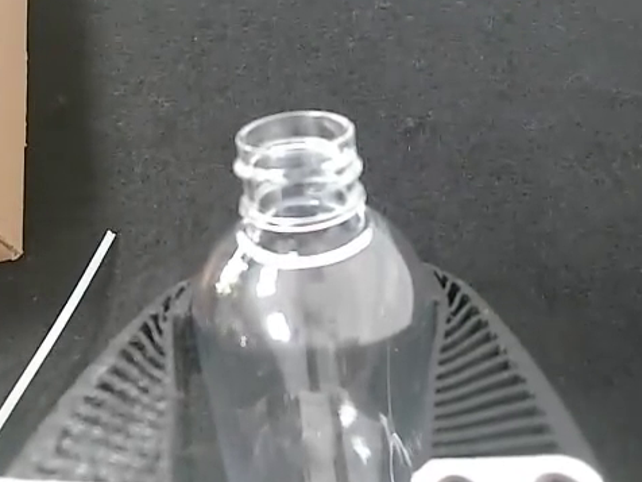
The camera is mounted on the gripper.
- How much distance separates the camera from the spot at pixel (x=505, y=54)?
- 25.4 centimetres or so.
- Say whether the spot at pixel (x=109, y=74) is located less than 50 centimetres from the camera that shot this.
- Yep
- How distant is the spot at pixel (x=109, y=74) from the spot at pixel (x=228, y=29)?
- It's about 5.5 centimetres.
